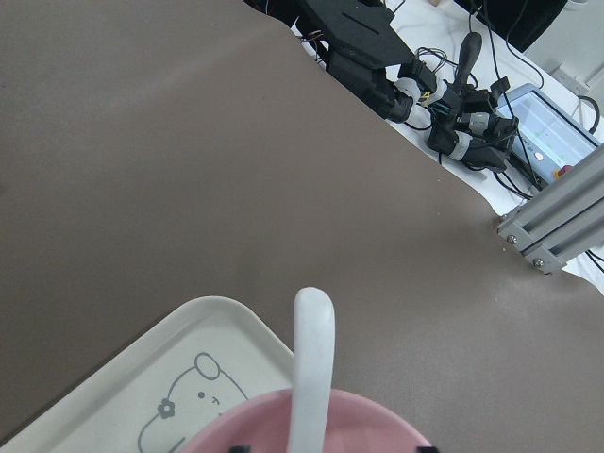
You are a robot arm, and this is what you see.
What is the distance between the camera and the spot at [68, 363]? Around 24.9 cm.
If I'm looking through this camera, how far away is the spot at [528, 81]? Around 91.8 cm.
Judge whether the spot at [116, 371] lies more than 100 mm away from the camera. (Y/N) Y
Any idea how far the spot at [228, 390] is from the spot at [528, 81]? Just about 92.6 cm.
